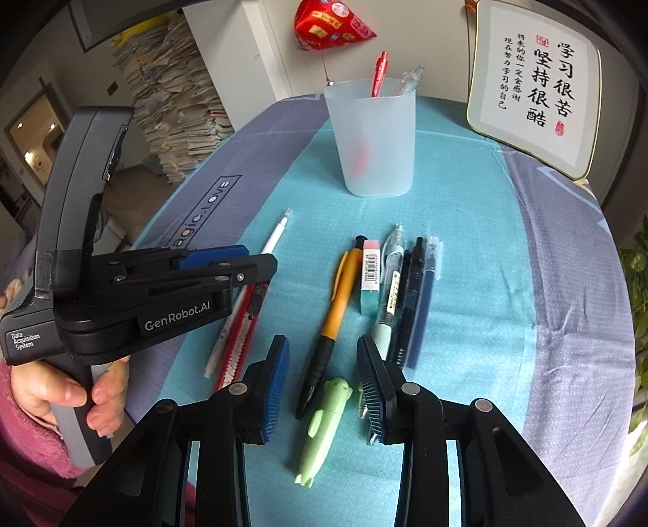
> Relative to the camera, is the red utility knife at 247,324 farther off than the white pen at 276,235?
No
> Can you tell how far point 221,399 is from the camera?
Close to 7.0cm.
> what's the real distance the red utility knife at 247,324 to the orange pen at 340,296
roughly 7.0cm
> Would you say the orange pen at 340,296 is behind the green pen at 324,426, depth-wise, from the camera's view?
Yes
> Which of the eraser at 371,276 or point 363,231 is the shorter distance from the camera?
Looks like the eraser at 371,276.
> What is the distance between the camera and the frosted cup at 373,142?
Around 16.7cm.
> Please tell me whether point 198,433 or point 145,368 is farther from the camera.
Point 145,368 is more distant.
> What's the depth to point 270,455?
Around 12.1cm.
